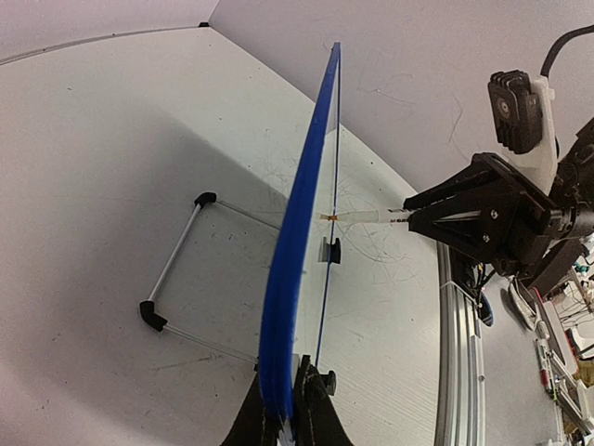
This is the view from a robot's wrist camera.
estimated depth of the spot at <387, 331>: 0.355 metres
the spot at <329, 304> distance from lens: 0.331 metres
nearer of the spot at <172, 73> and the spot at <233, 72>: The spot at <172, 73>
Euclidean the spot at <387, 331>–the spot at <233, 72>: 0.516 metres
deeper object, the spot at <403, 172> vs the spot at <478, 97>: The spot at <403, 172>
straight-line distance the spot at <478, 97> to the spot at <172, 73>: 0.622 metres
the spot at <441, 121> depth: 0.638 metres
